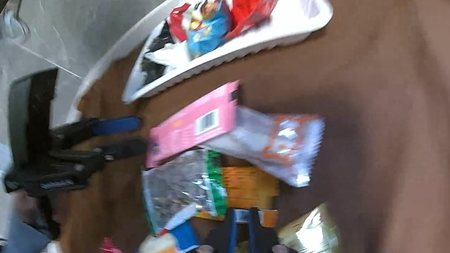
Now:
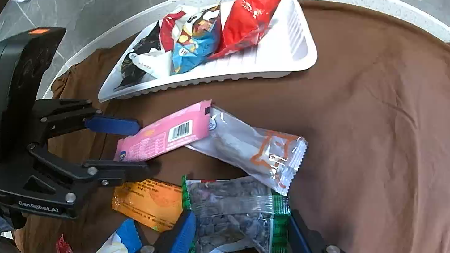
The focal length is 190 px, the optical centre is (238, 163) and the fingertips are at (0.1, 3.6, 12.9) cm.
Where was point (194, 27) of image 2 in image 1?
[202, 11]
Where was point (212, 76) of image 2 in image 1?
[231, 52]
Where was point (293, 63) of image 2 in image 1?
[309, 22]
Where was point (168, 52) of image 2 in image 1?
[183, 42]
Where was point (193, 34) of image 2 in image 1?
[203, 17]
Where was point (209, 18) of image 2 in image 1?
[214, 0]
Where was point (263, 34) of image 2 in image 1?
[273, 5]
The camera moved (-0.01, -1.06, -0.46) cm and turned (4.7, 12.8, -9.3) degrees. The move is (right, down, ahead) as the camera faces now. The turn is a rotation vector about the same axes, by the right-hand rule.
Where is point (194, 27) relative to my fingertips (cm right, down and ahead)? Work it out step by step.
Match in image 1: (202, 11)
Lens distortion: too large to triangulate
Estimated depth: about 14.4 cm
Right of the camera: about -4.2 cm
Down from the camera: about -13.1 cm
Offset = (right, down, depth) - fingertips = (-4.2, -13.1, 14.4) - (0.1, 3.6, 12.9) = (-4.3, -16.7, 1.5) cm
Would the fingertips close on that exact spot? no
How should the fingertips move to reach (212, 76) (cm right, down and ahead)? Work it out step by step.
Match in image 1: (231, 52)
Lens distortion: too large to triangulate
Estimated depth: about 15.0 cm
Right of the camera: about -2.3 cm
Down from the camera: about -7.6 cm
Offset = (right, down, depth) - fingertips = (-2.3, -7.6, 15.0) - (0.1, 3.6, 12.9) = (-2.4, -11.2, 2.1) cm
Would the fingertips close on that exact spot? no
